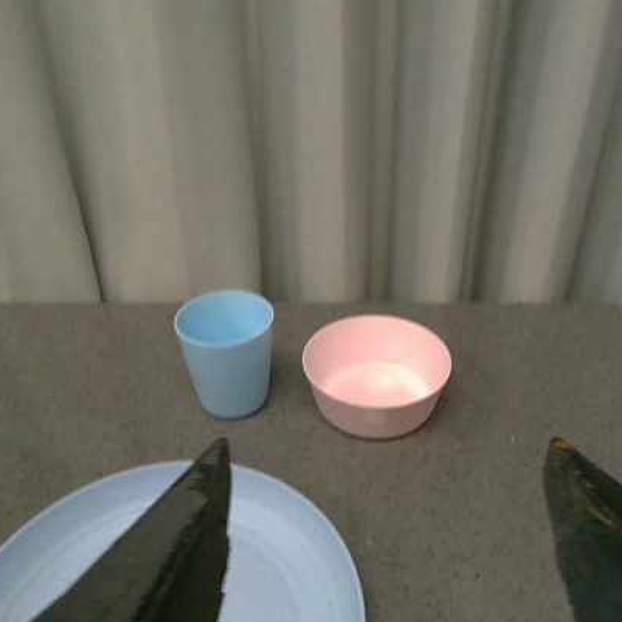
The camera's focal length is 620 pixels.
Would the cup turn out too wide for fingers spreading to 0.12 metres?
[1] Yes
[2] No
2

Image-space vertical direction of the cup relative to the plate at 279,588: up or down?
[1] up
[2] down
1

